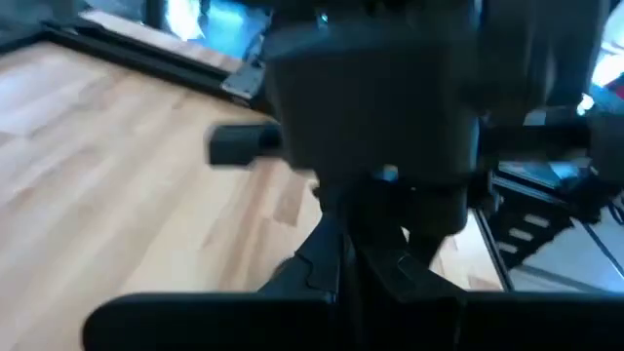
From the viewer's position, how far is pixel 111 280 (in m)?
0.26

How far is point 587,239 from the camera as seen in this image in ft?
7.07

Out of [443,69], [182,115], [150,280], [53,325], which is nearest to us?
[443,69]

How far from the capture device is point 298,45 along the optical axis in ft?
0.22

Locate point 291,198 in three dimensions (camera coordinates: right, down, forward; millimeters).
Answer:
(-29, 26, 402)

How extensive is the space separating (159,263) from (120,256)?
33 millimetres

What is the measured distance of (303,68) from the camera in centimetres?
6.8

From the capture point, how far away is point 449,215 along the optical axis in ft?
0.37

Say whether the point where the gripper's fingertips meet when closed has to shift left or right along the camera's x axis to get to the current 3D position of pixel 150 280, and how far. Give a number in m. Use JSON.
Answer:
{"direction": "left", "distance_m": 0.152}

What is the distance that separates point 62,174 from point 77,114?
0.362ft

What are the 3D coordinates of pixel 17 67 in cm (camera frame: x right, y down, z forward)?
(-40.3, -15.0, 42.4)

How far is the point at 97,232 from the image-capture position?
0.29 meters

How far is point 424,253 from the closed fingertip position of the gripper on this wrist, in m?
0.04

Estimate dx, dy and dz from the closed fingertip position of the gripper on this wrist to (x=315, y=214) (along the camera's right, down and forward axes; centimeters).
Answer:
(-0.9, 2.5, 28.5)

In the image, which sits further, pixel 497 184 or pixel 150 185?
pixel 497 184

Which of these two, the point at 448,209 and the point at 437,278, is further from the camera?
the point at 448,209

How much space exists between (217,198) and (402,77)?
33.0 centimetres

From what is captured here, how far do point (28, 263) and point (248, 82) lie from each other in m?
0.39

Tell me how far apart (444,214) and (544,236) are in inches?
25.48

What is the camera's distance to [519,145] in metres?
0.11

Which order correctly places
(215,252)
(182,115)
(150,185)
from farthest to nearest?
1. (182,115)
2. (150,185)
3. (215,252)

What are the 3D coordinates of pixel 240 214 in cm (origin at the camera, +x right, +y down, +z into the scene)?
(-8.4, 4.0, 35.8)

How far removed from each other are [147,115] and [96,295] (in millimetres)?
265

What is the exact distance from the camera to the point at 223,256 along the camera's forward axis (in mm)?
311

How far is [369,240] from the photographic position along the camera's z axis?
8.4 centimetres

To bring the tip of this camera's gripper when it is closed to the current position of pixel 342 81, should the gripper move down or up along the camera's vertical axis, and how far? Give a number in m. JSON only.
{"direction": "up", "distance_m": 0.040}
